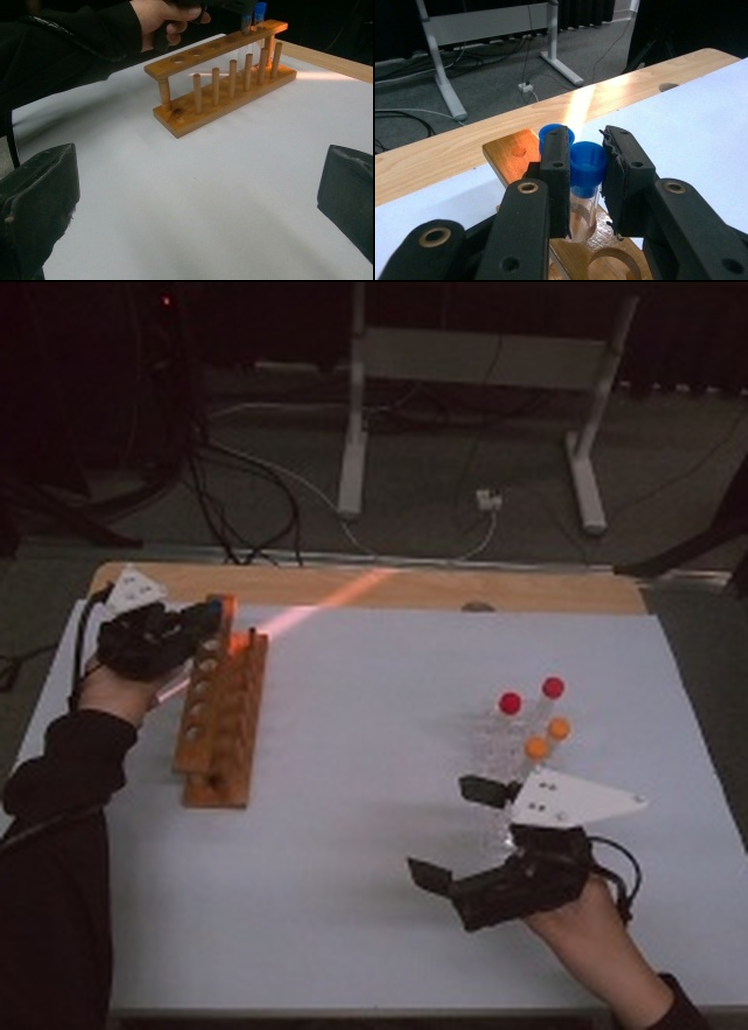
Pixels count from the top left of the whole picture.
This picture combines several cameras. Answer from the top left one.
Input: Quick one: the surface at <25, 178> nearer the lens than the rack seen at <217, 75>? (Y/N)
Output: Y
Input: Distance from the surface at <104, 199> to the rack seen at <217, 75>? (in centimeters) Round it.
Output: 21
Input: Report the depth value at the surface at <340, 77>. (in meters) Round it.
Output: 0.43
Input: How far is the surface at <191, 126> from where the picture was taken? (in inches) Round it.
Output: 14
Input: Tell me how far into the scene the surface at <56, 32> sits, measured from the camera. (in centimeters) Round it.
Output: 31
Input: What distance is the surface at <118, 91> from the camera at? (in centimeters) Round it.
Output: 46
